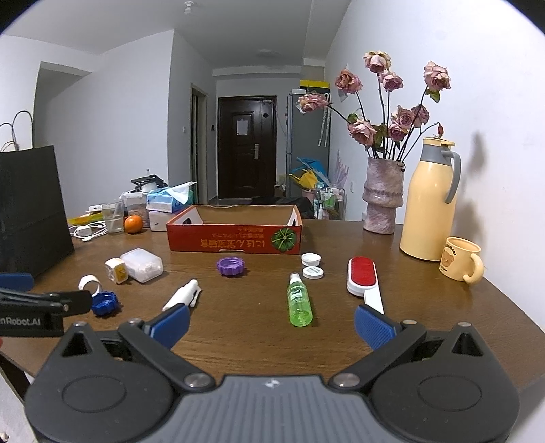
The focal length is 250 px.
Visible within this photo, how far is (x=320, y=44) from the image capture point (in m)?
2.613

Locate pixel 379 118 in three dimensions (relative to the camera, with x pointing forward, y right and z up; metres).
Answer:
(1.314, 0.650, 0.785)

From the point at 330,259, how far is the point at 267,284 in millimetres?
186

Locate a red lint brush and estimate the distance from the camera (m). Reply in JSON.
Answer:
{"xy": [364, 281], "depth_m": 0.422}

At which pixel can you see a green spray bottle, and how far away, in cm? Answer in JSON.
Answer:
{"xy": [299, 303], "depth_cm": 35.6}

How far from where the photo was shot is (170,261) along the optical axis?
55.3 cm

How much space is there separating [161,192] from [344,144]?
6.903 feet

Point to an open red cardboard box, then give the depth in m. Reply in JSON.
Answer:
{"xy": [235, 240], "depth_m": 0.590}

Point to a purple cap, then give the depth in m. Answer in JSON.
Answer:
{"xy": [232, 266], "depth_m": 0.496}

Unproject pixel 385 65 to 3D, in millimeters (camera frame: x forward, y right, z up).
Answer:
(495, 293, 475)

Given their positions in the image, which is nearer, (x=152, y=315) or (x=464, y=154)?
(x=152, y=315)

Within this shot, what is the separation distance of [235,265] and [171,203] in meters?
0.360

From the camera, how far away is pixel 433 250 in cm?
55.7

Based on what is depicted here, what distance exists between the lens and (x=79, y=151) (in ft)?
8.624

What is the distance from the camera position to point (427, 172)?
0.527 metres

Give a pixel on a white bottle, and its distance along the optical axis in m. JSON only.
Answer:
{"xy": [182, 295], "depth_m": 0.375}

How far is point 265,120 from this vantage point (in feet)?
14.887

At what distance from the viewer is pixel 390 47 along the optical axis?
99.1 cm

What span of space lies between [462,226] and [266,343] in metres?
0.712

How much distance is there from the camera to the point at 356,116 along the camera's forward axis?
61.9 centimetres

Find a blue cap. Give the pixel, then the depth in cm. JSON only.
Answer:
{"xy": [105, 302], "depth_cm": 34.5}

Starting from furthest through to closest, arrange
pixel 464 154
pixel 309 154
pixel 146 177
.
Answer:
1. pixel 309 154
2. pixel 146 177
3. pixel 464 154
